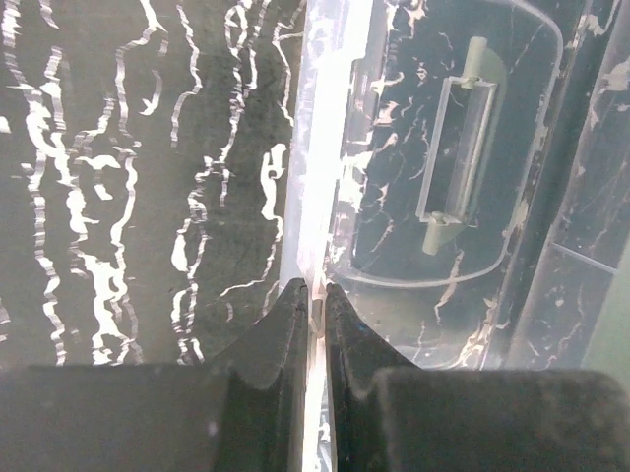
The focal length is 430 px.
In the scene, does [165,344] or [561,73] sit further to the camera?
[165,344]

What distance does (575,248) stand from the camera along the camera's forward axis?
1.014 feet

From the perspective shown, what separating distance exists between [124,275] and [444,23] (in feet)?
0.89

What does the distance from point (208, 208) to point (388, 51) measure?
15.4 centimetres

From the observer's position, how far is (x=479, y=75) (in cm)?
27.0

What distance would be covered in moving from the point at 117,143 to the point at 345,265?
0.560ft

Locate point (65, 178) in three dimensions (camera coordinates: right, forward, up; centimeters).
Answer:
(-16.3, 27.9, 3.7)

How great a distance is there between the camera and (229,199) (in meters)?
0.29

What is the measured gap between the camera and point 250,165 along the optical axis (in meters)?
0.28

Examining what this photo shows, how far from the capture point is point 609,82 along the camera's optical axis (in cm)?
27.1

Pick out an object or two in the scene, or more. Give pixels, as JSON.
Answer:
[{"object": "clear lid", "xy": [387, 147]}]

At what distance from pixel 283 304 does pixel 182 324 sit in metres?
0.23

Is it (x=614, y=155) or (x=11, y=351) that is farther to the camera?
(x=11, y=351)

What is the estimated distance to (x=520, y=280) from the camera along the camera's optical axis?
323mm

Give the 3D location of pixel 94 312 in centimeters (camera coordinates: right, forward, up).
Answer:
(-16.2, 31.3, -5.6)

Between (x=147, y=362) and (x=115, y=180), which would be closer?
(x=115, y=180)

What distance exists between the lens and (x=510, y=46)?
26.4cm

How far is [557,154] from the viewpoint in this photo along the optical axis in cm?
29.0
